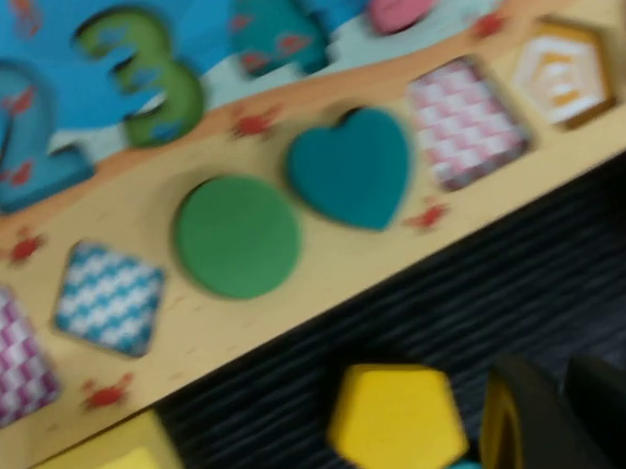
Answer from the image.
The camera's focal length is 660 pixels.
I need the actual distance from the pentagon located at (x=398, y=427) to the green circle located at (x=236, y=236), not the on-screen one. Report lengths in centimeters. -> 6.6 centimetres
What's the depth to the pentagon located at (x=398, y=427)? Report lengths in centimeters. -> 17.6 centimetres
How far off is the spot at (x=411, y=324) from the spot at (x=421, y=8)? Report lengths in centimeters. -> 9.0 centimetres
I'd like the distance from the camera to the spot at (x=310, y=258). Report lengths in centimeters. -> 18.1 centimetres
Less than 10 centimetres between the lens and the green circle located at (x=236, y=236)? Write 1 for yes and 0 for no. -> 0
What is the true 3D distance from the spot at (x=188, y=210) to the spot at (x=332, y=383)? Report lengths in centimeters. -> 6.2 centimetres
